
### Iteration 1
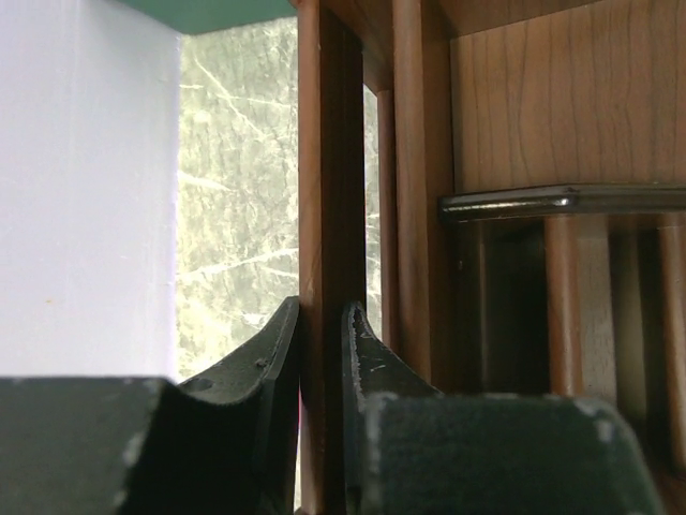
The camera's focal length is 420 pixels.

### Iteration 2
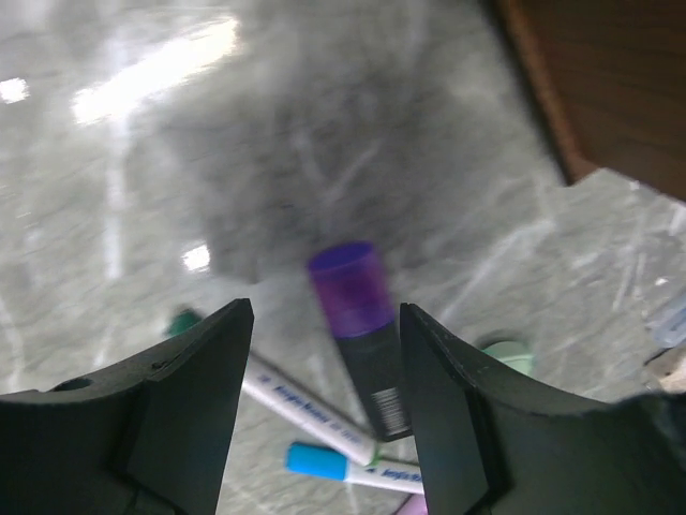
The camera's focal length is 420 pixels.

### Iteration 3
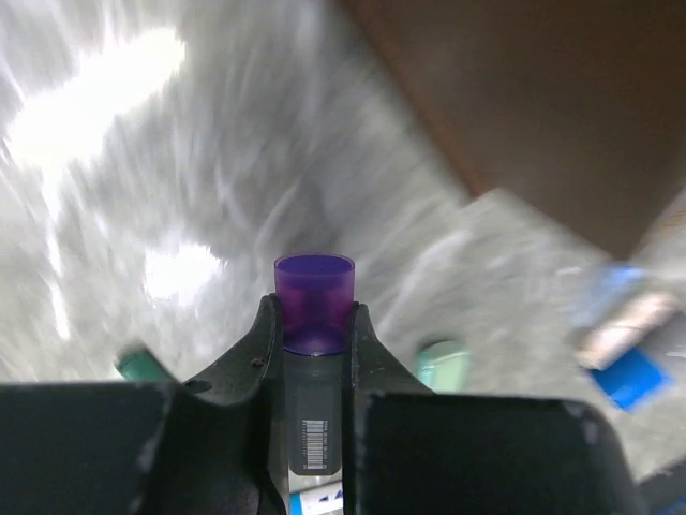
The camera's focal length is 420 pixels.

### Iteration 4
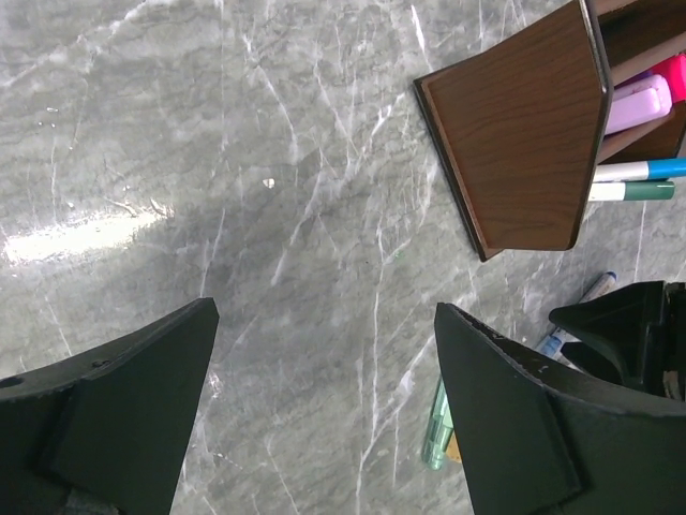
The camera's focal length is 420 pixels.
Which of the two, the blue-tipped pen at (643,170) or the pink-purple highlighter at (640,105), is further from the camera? blue-tipped pen
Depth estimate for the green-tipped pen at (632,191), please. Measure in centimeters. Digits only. 28.8
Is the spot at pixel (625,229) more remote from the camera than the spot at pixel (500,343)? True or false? true
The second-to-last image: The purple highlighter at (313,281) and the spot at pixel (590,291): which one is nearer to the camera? purple highlighter at (313,281)
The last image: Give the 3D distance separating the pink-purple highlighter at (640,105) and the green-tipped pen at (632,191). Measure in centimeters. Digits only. 7.7
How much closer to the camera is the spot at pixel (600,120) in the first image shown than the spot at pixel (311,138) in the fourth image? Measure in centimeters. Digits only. 14.1
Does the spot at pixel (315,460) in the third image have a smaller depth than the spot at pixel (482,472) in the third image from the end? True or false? false
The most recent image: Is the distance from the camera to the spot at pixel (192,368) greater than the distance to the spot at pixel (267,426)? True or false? false
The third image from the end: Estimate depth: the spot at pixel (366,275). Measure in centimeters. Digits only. 15.0
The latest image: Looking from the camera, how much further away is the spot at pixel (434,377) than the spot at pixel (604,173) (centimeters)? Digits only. 4.3
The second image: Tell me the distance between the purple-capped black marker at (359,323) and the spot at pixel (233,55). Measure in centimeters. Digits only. 9.9
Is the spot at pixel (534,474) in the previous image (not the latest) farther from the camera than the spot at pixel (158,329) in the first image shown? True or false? false
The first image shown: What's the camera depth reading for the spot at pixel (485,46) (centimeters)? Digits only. 15.9
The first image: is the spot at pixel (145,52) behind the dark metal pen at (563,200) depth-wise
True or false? true
